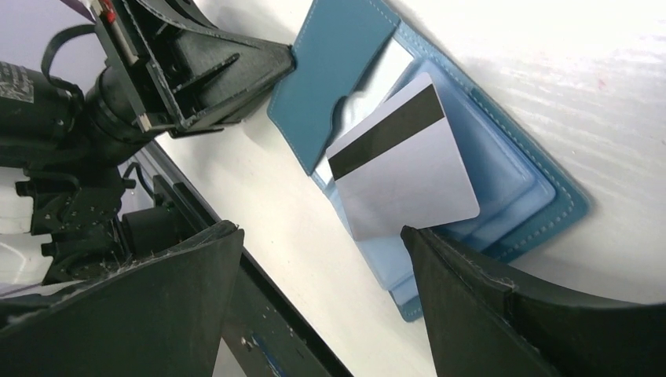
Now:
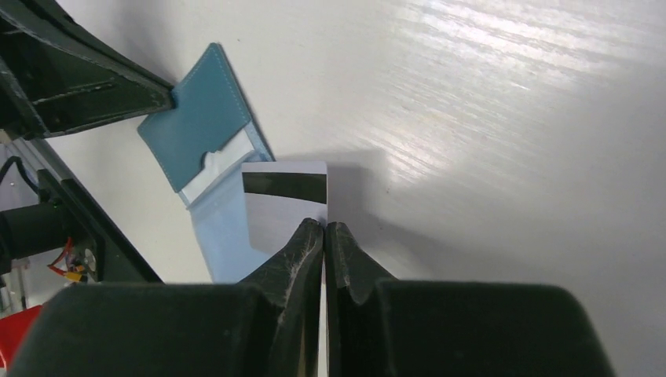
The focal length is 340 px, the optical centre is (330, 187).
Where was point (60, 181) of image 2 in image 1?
[173, 186]
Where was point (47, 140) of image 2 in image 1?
[161, 146]
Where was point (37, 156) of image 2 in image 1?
[152, 163]
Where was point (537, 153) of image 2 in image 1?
out of view
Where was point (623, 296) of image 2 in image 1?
out of view
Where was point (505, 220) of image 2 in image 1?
out of view
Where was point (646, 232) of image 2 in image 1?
out of view
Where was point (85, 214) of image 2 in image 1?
[195, 218]
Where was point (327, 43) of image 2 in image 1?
out of view
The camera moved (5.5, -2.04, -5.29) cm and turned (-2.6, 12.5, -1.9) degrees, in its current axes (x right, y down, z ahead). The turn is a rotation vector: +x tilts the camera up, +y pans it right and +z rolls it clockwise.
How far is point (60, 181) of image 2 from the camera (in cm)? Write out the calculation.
Same point in image 1: (173, 186)
Lens distortion: small
Without the rotation = (173, 186) rotated by (2.6, -12.5, 1.9) degrees = (71, 162)
Shift in y = 162 - 181 = -19 px
Pixels from centre = 162 - 187 = -25 px
Depth = (focal length × move down - pixels from centre × move ahead) / shift = (340 × (-2.04) - (-25) × (-5.29)) / (-19) = (-693.6 - 132.25) / (-19) = -825.85 / (-19) = 43.5 cm
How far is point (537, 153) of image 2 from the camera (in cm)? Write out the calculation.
Same point in image 1: out of view, so can't triangulate
Depth by eye ≈ 12.0 cm
